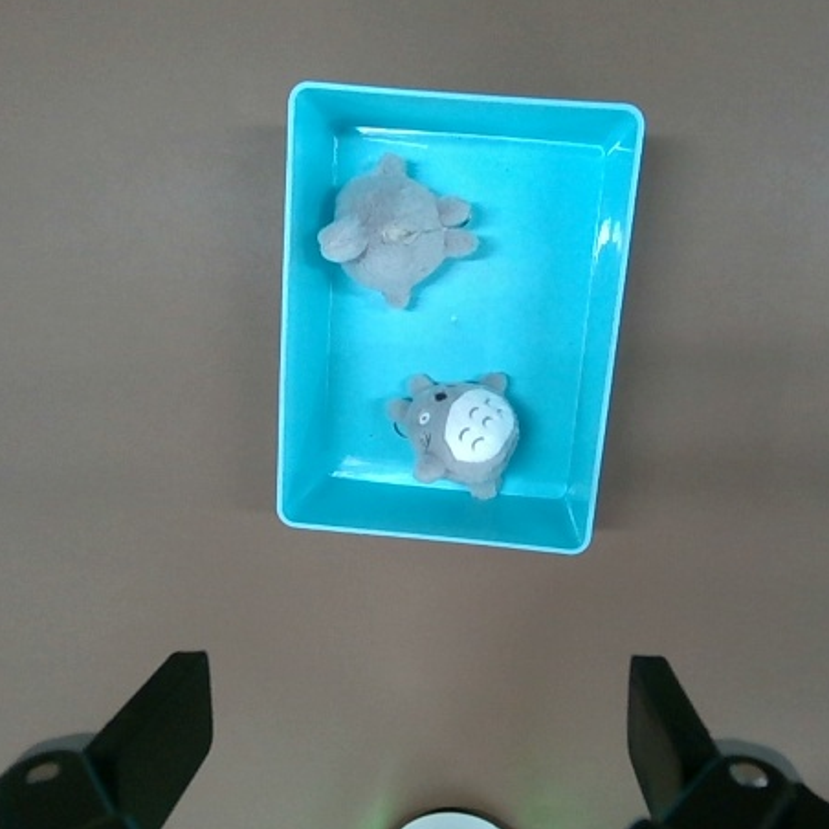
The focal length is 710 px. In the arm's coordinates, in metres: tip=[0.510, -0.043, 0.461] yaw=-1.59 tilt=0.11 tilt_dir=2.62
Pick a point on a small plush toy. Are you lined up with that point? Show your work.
Small plush toy: at (391, 235)
Where the gripper would land: (479, 411)
Offset right in the picture ~ -0.066 m
Offset up in the picture ~ 0.137 m
Picture right, in the arm's axes = (cos(yaw), sin(yaw)) = (cos(-1.59), sin(-1.59)) = (-0.019, -1.000)
Picture up, in the arm's axes = (-sin(yaw), cos(yaw)) = (1.000, -0.019)
Move = offset right * picture right + offset up * picture up = -0.066 * (-0.019, -1.000) + 0.137 * (1.000, -0.019) = (0.138, 0.063) m
New position = tip + move = (0.510, -0.043) + (0.138, 0.063) = (0.648, 0.020) m
Distance to move = sqrt(0.138**2 + 0.063**2) = 0.152 m
Lined up (within 0.02 m)? 0.152 >= 0.02, so no
